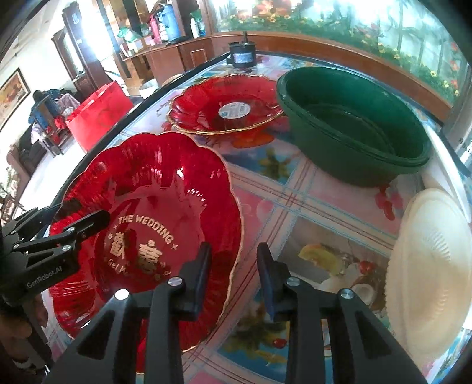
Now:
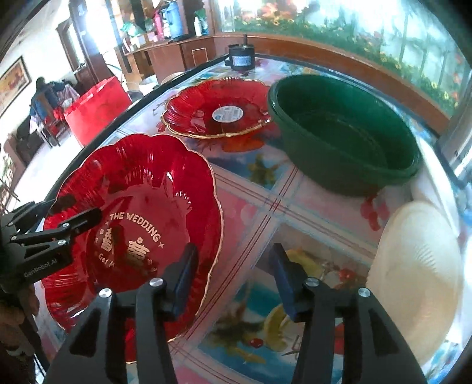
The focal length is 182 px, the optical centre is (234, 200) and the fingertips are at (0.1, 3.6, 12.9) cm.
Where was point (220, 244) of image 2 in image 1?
[241, 241]
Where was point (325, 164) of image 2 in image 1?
[339, 155]
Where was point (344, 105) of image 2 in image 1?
[350, 96]
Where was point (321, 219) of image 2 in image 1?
[338, 211]
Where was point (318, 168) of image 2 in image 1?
[331, 160]
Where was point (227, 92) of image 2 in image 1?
[231, 89]
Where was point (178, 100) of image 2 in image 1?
[182, 99]
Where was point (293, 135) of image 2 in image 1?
[305, 127]
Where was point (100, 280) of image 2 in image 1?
[111, 286]
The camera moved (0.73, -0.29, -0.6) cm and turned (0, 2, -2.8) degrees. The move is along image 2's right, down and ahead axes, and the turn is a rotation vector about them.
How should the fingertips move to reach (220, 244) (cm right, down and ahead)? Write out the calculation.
Same point in image 1: (241, 241)
Lens distortion: small
Without the rotation = (241, 241) rotated by (0, -2, 2.8) degrees = (233, 241)
Shift in x = 233 - 220 = 13 px
Pixels from centre = 233 - 234 = -1 px
Depth = (focal length * move right - pixels from centre * move ahead) / shift = (182 * 0.73 - (-1) * (-0.6)) / 13 = (132.86 - 0.6) / 13 = 132.26 / 13 = 10.2 cm
Right of the camera = (x - centre x) * depth / focal length = (220 - 234) * 10.2 / 182 = -0.8 cm
Down from the camera = (y - centre y) * depth / focal length = (244 - 200) * 10.2 / 182 = 2.5 cm
Offset = (right, down, depth) - fingertips = (-0.8, 2.5, 10.2) - (0.1, 3.6, 12.9) = (-0.9, -1.1, -2.7) cm
Between the fingers? maybe
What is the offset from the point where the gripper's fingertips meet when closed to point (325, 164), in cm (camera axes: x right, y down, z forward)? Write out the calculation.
Same point in image 1: (339, 155)
Lens distortion: too large to triangulate
Estimated depth ~ 13.8 cm
Right of the camera ~ 7.7 cm
Down from the camera ~ -3.0 cm
Offset = (right, down, depth) - fingertips = (7.7, -3.0, 13.8) - (0.1, 3.6, 12.9) = (7.6, -6.6, 0.9) cm
Between the fingers? no
